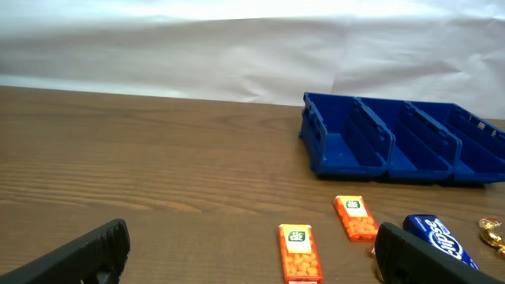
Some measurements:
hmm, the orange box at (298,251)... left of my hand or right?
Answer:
right
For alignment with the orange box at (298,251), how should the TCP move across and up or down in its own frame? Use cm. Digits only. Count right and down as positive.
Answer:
(4.7, 15.2)
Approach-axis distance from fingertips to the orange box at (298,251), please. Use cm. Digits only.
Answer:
12.5
